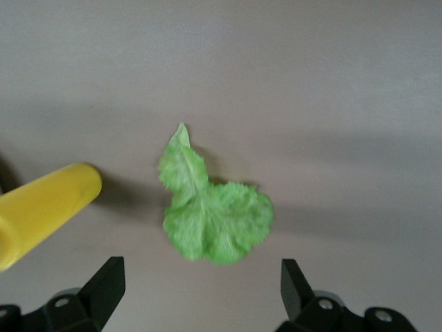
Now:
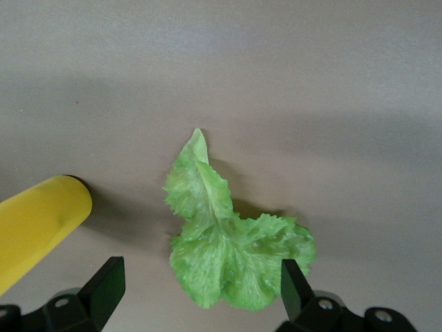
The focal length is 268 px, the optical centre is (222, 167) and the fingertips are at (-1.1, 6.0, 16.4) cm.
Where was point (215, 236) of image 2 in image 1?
[197, 204]
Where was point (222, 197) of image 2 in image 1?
[200, 172]
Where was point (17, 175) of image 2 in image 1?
[42, 164]
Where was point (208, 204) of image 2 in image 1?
[191, 179]
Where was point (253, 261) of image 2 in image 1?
[227, 223]
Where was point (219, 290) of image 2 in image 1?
[201, 246]
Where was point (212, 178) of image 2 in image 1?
[192, 157]
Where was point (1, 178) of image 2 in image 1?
[30, 167]
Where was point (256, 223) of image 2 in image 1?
[225, 189]
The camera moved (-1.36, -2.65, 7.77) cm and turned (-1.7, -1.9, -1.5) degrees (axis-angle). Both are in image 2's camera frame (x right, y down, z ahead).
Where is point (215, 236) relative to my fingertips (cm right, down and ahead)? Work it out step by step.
Match in image 1: (197, 204)
Lens distortion: small
Without the rotation = (197, 204) rotated by (1.7, 1.9, 1.5) degrees = (205, 195)
Parallax in y = 195 - 236 = -41 px
Pixels from centre = 195 - 167 = 28 px
Depth = (focal length · move down - pixels from centre · move ahead) / parallax = (268 · (-2.65) - 28 · 7.77) / (-41) = (-710.2 - 217.56) / (-41) = -927.76 / (-41) = 22.6 cm
Right of the camera = (x - centre x) · depth / focal length = (215 - 222) · 22.6 / 268 = -0.6 cm
Down from the camera = (y - centre y) · depth / focal length = (236 - 167) · 22.6 / 268 = 5.8 cm
Offset = (right, down, depth) - fingertips = (-0.6, 5.8, 22.6) - (-1.1, 6.0, 16.4) = (0.5, -0.2, 6.2) cm
If I closed now, would that point be between the fingertips? no
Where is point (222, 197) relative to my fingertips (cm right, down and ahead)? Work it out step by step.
Match in image 1: (200, 172)
Lens distortion: small
Without the rotation = (200, 172) rotated by (1.7, 1.9, 1.5) degrees = (209, 164)
Parallax in y = 164 - 197 = -33 px
Pixels from centre = 164 - 167 = -3 px
Depth = (focal length · move down - pixels from centre · move ahead) / parallax = (268 · (-2.65) - (-3) · 7.77) / (-33) = (-710.2 - (-23.31)) / (-33) = -686.89 / (-33) = 20.8 cm
Right of the camera = (x - centre x) · depth / focal length = (222 - 222) · 20.8 / 268 = 0.0 cm
Down from the camera = (y - centre y) · depth / focal length = (197 - 167) · 20.8 / 268 = 2.3 cm
Offset = (right, down, depth) - fingertips = (0.0, 2.3, 20.8) - (-1.1, 6.0, 16.4) = (1.1, -3.7, 4.4) cm
If I closed now, would that point be between the fingertips? no
